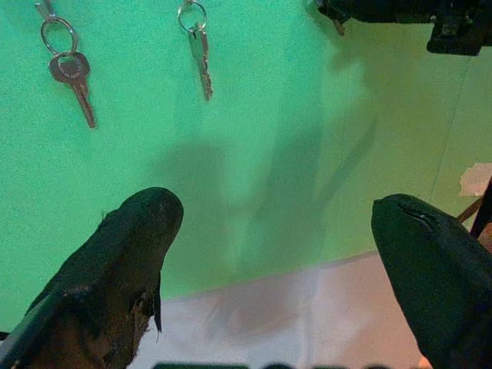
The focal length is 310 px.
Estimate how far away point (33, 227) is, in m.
0.261
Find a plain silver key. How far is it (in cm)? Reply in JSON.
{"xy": [198, 40], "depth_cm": 21.7}
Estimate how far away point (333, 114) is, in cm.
27.4
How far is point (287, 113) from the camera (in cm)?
26.3
